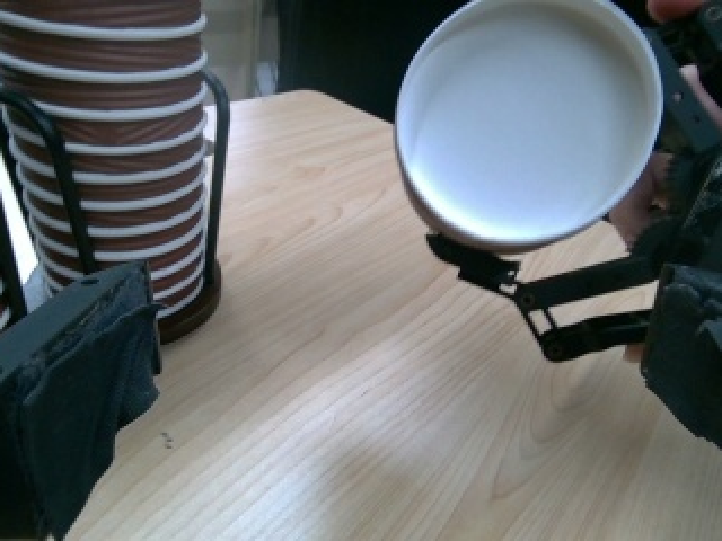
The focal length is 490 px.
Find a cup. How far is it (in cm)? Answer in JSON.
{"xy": [531, 107], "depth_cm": 12.1}
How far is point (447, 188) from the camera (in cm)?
12.5
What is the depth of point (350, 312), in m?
0.313
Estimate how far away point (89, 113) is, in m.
0.192
